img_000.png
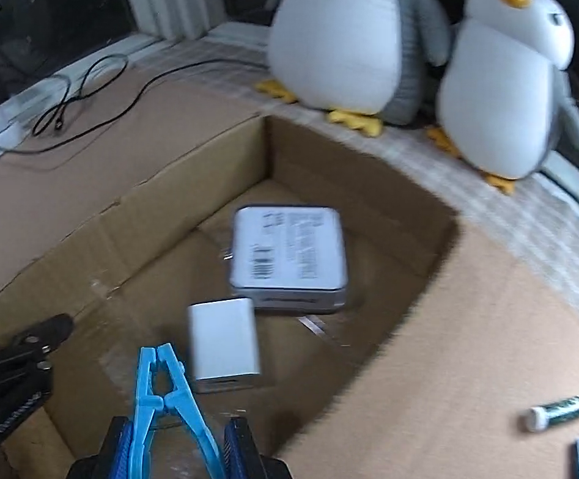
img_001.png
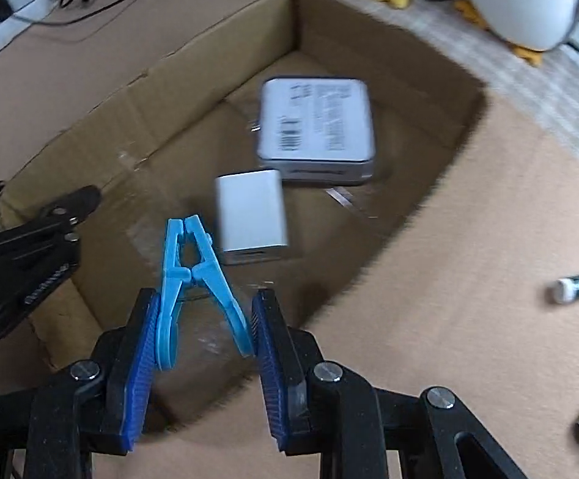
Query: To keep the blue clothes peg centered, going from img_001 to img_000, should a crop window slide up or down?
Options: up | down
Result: down
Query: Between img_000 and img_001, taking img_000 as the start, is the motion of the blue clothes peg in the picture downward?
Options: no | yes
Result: no
